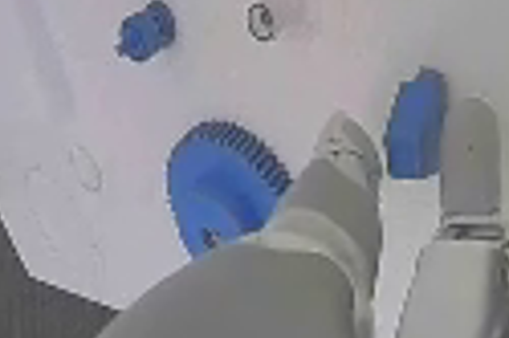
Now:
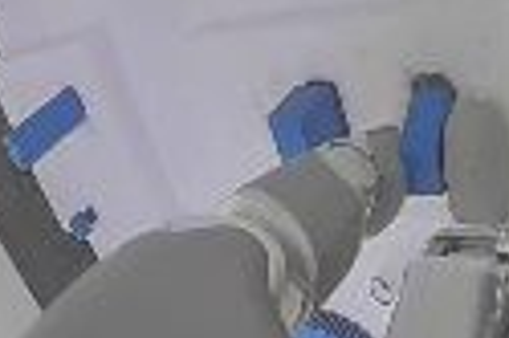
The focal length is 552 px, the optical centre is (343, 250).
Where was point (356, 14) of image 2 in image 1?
out of view
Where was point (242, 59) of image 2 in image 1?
out of view
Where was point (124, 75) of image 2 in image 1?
out of view
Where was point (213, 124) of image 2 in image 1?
out of view
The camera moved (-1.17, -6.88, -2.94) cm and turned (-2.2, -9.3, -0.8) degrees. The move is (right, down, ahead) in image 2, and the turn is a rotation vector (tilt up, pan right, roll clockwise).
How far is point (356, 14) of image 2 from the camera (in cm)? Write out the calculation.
Match in image 1: out of view, so can't triangulate
Estimated depth ≈ 13.5 cm
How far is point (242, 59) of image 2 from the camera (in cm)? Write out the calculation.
Match in image 1: out of view, so can't triangulate
Estimated depth ≈ 16.9 cm
